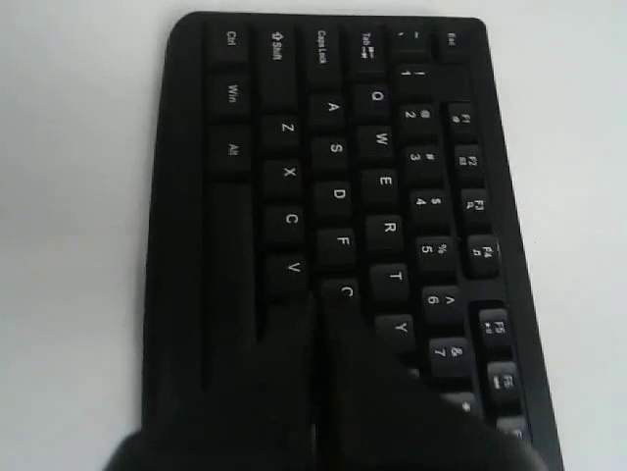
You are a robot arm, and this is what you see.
**Question:** Which is nearer to the fingertips of the gripper, the keyboard at x=331, y=159 or the key at x=275, y=41?
**Answer:** The keyboard.

